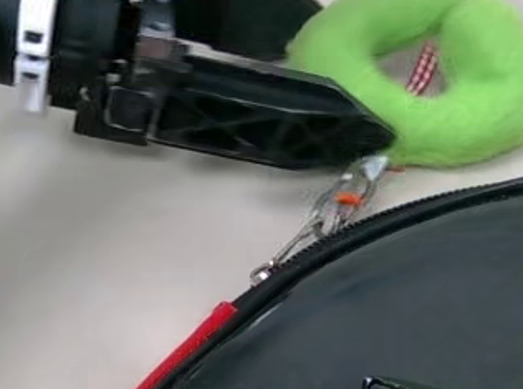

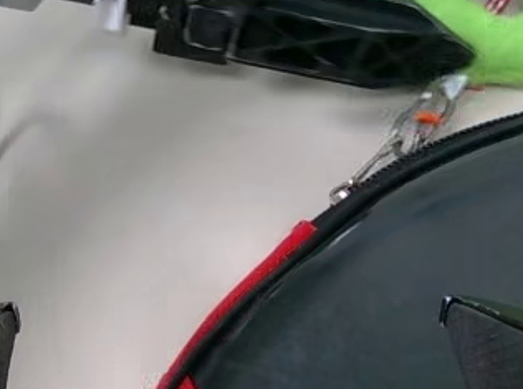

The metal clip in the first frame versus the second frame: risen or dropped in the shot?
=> Dropped.
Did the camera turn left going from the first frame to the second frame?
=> Yes.
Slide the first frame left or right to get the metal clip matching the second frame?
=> Right.
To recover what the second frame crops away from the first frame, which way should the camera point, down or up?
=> Up.
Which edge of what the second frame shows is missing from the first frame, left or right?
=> Left.
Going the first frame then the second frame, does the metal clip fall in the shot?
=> No.
